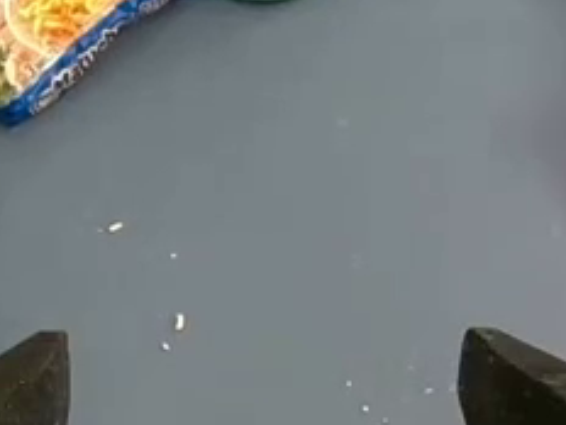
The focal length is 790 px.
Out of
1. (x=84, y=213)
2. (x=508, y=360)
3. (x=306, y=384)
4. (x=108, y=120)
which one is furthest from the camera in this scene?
(x=108, y=120)

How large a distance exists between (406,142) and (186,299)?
118 mm

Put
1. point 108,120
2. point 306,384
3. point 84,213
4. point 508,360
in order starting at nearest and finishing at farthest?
point 508,360
point 306,384
point 84,213
point 108,120

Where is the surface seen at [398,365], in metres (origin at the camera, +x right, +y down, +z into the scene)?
(0.039, 0.052, 0.277)

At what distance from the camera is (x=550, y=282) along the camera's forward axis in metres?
0.303

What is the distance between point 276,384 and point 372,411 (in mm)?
32

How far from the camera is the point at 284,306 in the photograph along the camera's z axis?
0.946ft

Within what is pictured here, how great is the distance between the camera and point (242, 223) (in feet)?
1.017

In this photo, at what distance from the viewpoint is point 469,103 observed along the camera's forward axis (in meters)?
0.359

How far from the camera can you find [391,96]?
1.175 feet

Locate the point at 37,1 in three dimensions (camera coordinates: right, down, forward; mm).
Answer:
(-105, -90, 335)

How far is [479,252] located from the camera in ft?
1.015

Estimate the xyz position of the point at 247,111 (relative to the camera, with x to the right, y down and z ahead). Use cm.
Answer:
(-1.6, -4.3, 34.7)

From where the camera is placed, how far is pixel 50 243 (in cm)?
29.8

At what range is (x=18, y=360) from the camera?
9.2 cm

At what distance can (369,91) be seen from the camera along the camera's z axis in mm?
359

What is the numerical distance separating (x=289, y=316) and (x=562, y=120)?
0.156 m

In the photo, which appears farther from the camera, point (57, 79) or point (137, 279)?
point (57, 79)

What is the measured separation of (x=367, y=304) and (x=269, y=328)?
37mm

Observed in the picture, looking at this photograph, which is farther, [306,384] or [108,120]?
[108,120]

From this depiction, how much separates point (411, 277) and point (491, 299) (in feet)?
0.097

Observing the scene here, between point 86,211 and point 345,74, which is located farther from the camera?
point 345,74

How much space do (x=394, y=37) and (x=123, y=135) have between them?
0.137 metres
